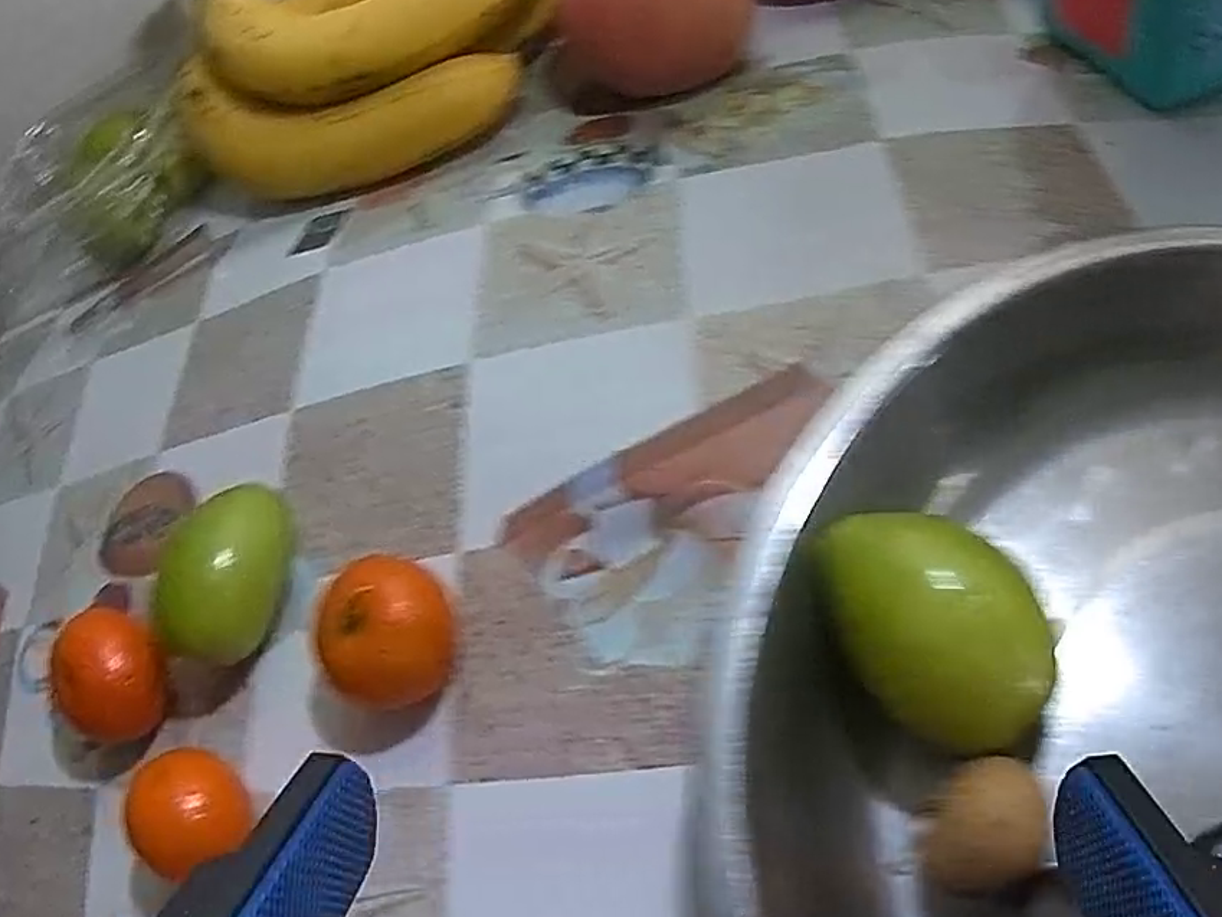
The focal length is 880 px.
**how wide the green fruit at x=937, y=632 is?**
~3.6 cm

